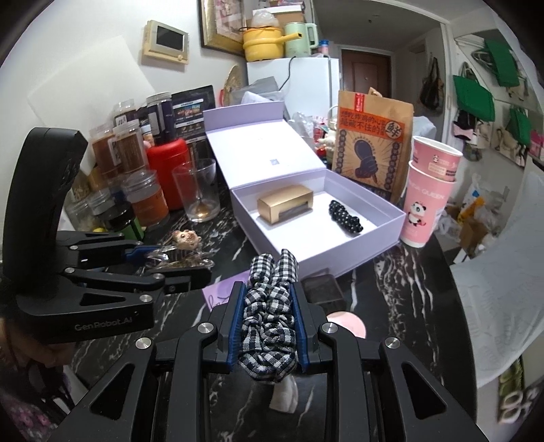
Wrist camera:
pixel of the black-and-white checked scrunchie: (x=270, y=306)
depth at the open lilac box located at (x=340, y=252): 24 centimetres.
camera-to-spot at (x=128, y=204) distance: 34 centimetres.
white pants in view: No.
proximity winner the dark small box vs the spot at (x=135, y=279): The spot at (x=135, y=279).
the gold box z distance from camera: 37 centimetres.
